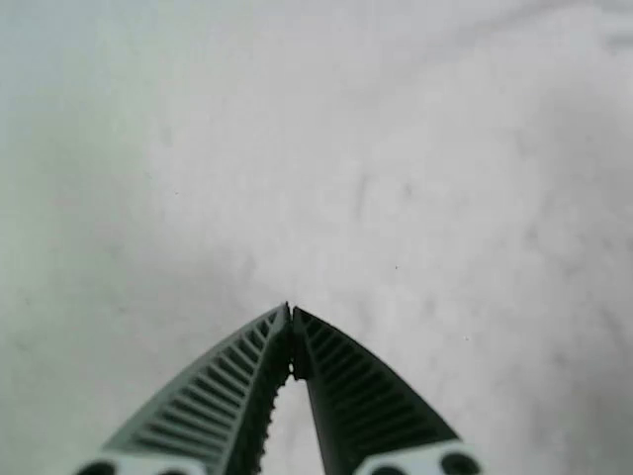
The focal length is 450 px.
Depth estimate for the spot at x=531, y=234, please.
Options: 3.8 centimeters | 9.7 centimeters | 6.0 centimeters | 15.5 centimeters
15.5 centimeters

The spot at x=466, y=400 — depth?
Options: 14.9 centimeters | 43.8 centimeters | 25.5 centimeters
14.9 centimeters

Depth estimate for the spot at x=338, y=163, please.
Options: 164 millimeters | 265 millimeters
164 millimeters

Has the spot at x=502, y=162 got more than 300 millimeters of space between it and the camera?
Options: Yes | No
No

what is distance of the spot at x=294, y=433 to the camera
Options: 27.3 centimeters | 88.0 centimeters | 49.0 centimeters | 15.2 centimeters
15.2 centimeters

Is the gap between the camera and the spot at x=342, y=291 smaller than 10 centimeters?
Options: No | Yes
No

